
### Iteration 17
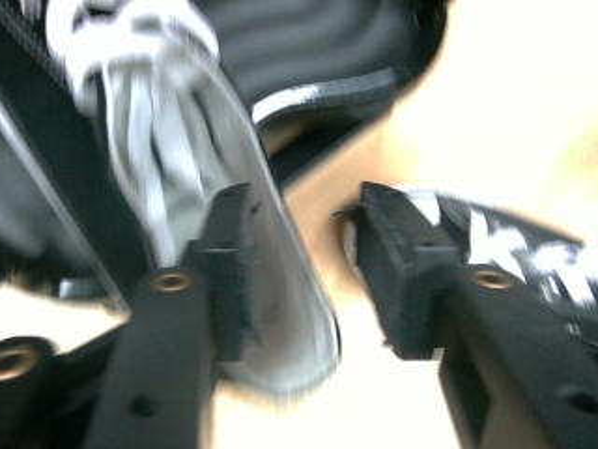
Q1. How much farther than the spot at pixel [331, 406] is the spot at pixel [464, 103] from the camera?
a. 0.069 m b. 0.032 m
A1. a

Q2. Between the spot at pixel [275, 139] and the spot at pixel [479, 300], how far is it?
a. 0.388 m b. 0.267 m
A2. b

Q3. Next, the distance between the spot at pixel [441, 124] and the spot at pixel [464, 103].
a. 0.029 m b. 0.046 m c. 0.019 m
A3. a


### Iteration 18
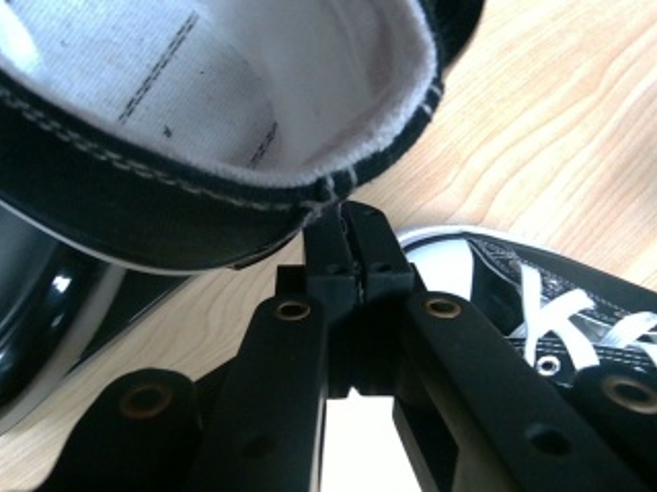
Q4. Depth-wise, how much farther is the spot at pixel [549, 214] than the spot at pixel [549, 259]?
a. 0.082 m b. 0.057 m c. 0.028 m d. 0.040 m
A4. b

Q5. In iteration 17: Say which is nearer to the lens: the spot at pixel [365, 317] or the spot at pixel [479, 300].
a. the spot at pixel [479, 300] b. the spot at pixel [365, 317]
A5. a

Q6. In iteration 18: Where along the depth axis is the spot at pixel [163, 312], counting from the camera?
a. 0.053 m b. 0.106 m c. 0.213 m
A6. c

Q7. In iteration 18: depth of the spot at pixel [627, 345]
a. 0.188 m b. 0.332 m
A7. a

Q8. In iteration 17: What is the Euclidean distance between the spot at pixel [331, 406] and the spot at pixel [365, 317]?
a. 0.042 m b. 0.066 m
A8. b

